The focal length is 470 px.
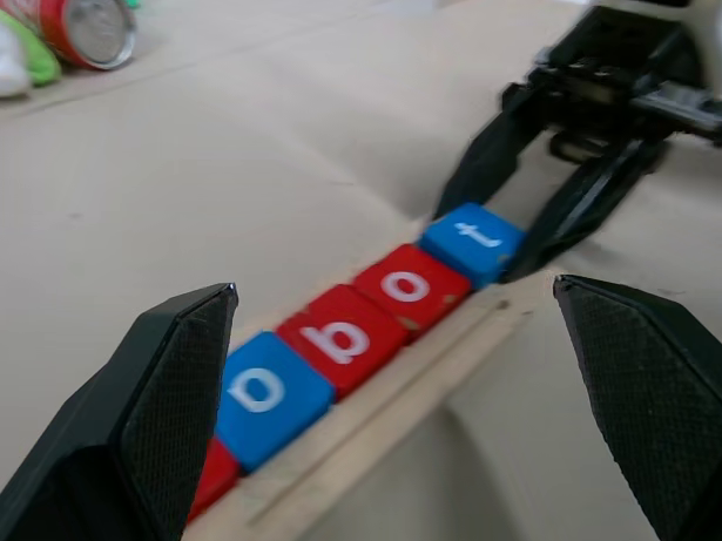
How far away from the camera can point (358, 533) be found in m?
0.110

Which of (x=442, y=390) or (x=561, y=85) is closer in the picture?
(x=442, y=390)

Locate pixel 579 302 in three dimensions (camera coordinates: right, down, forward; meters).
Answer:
(0.044, 0.006, 0.094)

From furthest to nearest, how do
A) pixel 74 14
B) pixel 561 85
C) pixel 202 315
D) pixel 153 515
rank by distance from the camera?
1. pixel 74 14
2. pixel 561 85
3. pixel 202 315
4. pixel 153 515

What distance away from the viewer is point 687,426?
0.209 feet

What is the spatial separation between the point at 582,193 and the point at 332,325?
0.322ft

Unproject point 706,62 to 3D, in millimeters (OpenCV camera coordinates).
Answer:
(121, -73, 162)

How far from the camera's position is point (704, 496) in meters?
0.061

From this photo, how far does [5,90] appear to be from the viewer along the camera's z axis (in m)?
0.267

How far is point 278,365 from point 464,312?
66 mm

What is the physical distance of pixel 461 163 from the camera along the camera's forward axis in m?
0.190

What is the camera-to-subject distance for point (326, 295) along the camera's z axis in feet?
0.511

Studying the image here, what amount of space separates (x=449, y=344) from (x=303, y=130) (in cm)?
16.4

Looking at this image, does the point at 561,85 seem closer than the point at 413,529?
No

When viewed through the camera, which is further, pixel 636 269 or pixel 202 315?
pixel 636 269

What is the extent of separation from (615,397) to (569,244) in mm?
91

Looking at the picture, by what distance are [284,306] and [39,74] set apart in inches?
9.98

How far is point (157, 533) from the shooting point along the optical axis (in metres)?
0.065

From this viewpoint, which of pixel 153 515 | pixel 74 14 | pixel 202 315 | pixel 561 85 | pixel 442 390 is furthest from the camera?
pixel 74 14

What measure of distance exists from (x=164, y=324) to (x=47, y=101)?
28.7 centimetres

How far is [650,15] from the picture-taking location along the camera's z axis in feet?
0.522

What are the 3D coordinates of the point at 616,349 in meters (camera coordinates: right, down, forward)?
(0.045, 0.014, 0.081)

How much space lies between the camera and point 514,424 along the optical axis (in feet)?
0.441
